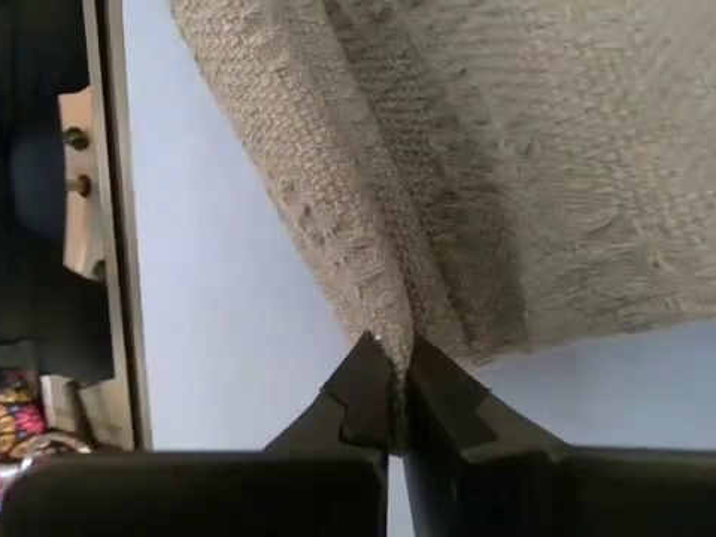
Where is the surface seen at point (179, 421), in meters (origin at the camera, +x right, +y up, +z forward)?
(-0.062, -0.053, 0.165)

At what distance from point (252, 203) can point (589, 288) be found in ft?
0.31

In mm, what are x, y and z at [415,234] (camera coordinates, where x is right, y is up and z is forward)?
(13, 8, 115)

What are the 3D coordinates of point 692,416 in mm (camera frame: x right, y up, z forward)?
(69, -31, 102)

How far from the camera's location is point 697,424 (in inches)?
4.00

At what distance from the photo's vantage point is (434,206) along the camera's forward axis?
11.6 centimetres

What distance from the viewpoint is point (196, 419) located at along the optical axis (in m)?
0.16

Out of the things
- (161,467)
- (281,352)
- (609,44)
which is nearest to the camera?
(161,467)

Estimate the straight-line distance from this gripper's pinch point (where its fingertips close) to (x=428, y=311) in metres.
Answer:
0.02

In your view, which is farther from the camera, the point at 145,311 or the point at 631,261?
the point at 145,311

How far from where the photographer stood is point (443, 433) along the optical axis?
0.07 m

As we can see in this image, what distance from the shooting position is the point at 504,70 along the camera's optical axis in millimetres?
106

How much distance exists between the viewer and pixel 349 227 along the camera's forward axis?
10.2 centimetres

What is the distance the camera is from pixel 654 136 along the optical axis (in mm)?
100

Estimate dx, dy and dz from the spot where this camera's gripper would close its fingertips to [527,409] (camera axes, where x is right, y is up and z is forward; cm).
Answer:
(3.4, -1.4, 0.6)

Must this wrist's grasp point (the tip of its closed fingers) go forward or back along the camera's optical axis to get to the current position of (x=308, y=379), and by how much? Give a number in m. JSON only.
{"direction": "forward", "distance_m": 0.031}

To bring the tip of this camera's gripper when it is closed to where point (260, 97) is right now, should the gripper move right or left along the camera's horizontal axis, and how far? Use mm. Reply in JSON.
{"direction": "left", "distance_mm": 27}

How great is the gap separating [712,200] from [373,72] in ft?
0.25

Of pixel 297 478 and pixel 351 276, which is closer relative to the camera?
pixel 297 478

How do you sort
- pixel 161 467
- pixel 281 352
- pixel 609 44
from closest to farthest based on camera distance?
1. pixel 161 467
2. pixel 609 44
3. pixel 281 352

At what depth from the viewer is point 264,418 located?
0.488 ft

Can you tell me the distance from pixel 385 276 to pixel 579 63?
0.06 m

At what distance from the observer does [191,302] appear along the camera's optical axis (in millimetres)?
158

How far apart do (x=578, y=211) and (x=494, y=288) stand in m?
0.03

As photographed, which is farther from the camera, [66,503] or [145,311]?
[145,311]

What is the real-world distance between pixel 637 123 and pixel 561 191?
0.02 metres

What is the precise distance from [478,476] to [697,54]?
0.302 feet
